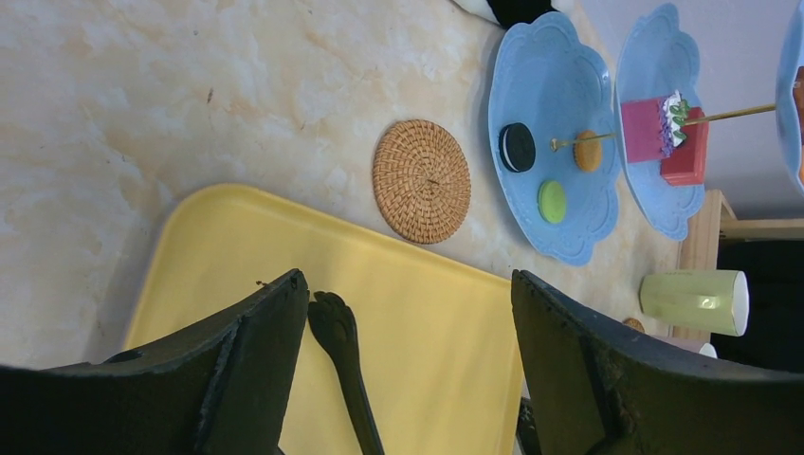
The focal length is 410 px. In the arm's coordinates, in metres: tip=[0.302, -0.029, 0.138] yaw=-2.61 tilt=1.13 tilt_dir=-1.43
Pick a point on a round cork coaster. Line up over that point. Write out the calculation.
Round cork coaster: pixel (420, 170)
Where the gripper would land: (279, 278)
Gap right in the image ≈ 0.106 m
Gap up in the image ≈ 0.084 m
Image right, in the arm's axes = (cos(yaw), sin(yaw)) = (cos(-2.61), sin(-2.61)) = (-0.862, -0.507)
Image up, in the arm's axes = (-sin(yaw), cos(yaw)) = (0.507, -0.862)
Move = gap right * image right + gap up * image up = 0.106 * (-0.862, -0.507) + 0.084 * (0.507, -0.862) = (-0.049, -0.126) m
Target = tip + move = (0.302, -0.029) + (-0.049, -0.126) = (0.253, -0.155) m
Distance to move = sqrt((-0.049)^2 + (-0.126)^2) = 0.135 m
Lined up before the move (within 0.02 m)? 0.135 >= 0.02, so no
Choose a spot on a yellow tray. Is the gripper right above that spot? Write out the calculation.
Yellow tray: pixel (430, 305)
Where the gripper would land: (279, 278)
Gap right in the image ≈ 0.121 m
Gap up in the image ≈ -0.020 m
Image right, in the arm's axes = (cos(yaw), sin(yaw)) = (cos(-2.61), sin(-2.61)) = (-0.862, -0.507)
Image up, in the arm's axes = (-sin(yaw), cos(yaw)) = (0.507, -0.862)
Move = gap right * image right + gap up * image up = 0.121 * (-0.862, -0.507) + (-0.020) * (0.507, -0.862) = (-0.114, -0.044) m
Target = tip + move = (0.302, -0.029) + (-0.114, -0.044) = (0.188, -0.073) m
Distance to move = sqrt((-0.114)^2 + (-0.044)^2) = 0.122 m
Lined up (within 0.02 m)? 0.122 >= 0.02, so no
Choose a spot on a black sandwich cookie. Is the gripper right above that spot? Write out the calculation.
Black sandwich cookie: pixel (518, 147)
Where the gripper would land: (279, 278)
Gap right in the image ≈ 0.216 m
Gap up in the image ≈ 0.122 m
Image right, in the arm's axes = (cos(yaw), sin(yaw)) = (cos(-2.61), sin(-2.61)) = (-0.862, -0.507)
Image up, in the arm's axes = (-sin(yaw), cos(yaw)) = (0.507, -0.862)
Move = gap right * image right + gap up * image up = 0.216 * (-0.862, -0.507) + 0.122 * (0.507, -0.862) = (-0.124, -0.215) m
Target = tip + move = (0.302, -0.029) + (-0.124, -0.215) = (0.178, -0.244) m
Distance to move = sqrt((-0.124)^2 + (-0.215)^2) = 0.248 m
Lined up (within 0.02 m)? 0.248 >= 0.02, so no
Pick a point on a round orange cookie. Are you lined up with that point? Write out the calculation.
Round orange cookie: pixel (587, 151)
Where the gripper would land: (279, 278)
Gap right in the image ≈ 0.351 m
Gap up in the image ≈ 0.146 m
Image right, in the arm's axes = (cos(yaw), sin(yaw)) = (cos(-2.61), sin(-2.61)) = (-0.862, -0.507)
Image up, in the arm's axes = (-sin(yaw), cos(yaw)) = (0.507, -0.862)
Move = gap right * image right + gap up * image up = 0.351 * (-0.862, -0.507) + 0.146 * (0.507, -0.862) = (-0.229, -0.304) m
Target = tip + move = (0.302, -0.029) + (-0.229, -0.304) = (0.073, -0.333) m
Distance to move = sqrt((-0.229)^2 + (-0.304)^2) = 0.381 m
Lined up (within 0.02 m)? 0.381 >= 0.02, so no
